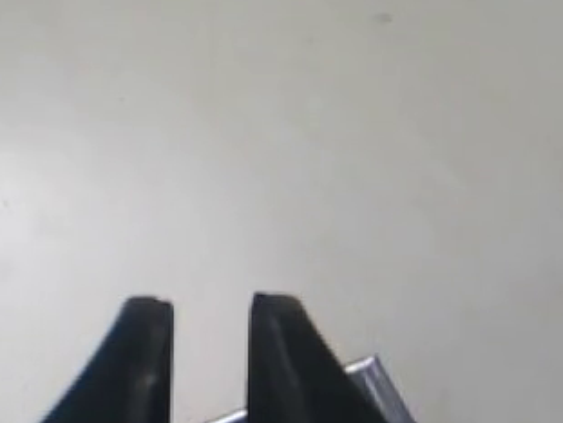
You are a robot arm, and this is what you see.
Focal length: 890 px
Input: Let me know the depth of the spot at pixel 370,414. (Unit: mm) A rough figure will do. Format: JSON
Output: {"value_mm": 90}
Input: Which one is more distant from the lens: the spot at pixel 312,56 or the spot at pixel 406,299? Format: JSON
Output: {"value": "spot at pixel 312,56"}
Input: Which has the larger distance to the camera, the spot at pixel 419,93 or the spot at pixel 180,310? Format: JSON
Output: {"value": "spot at pixel 419,93"}
Input: which of the spot at pixel 303,387 and the spot at pixel 176,120 does the camera see from farther away
Format: JSON
Output: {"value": "spot at pixel 176,120"}
Input: How far is the spot at pixel 419,93 from the spot at pixel 303,387 in mm? A rough figure will do. Format: JSON
Output: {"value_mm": 274}
